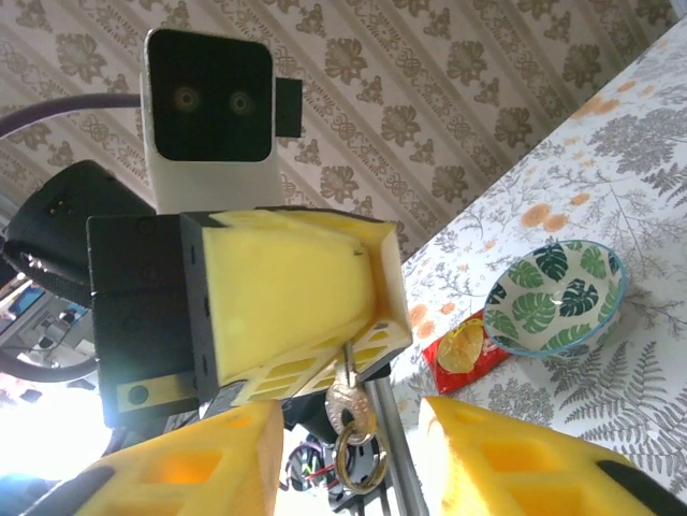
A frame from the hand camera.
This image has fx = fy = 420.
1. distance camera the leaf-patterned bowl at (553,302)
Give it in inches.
15.7 in.
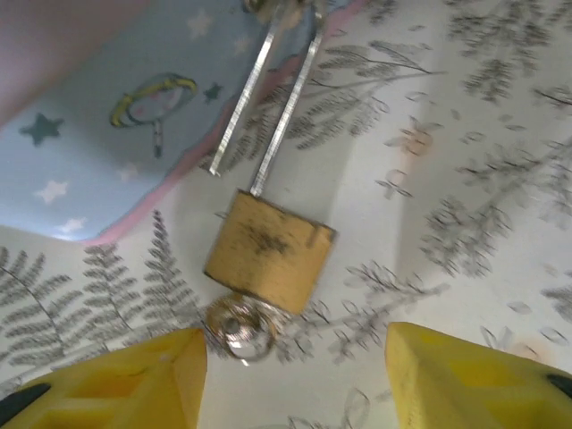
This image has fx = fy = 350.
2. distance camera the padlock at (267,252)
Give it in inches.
3.7 in.
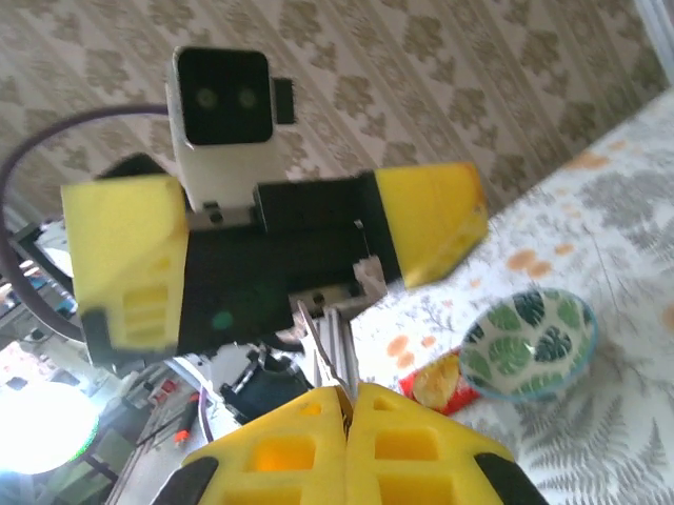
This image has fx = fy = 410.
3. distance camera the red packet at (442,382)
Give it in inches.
17.3 in.
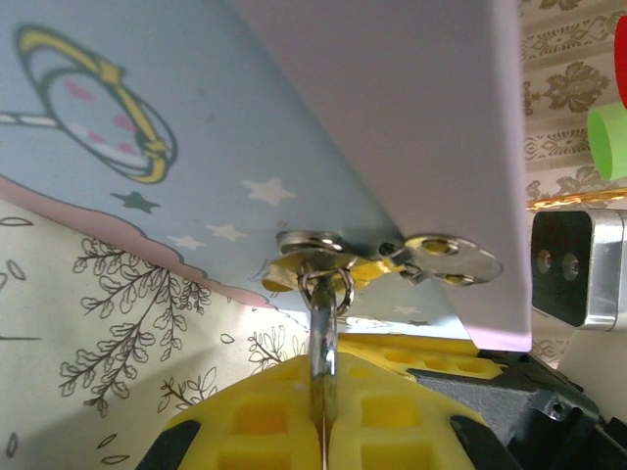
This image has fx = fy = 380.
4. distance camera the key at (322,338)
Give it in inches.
2.8 in.
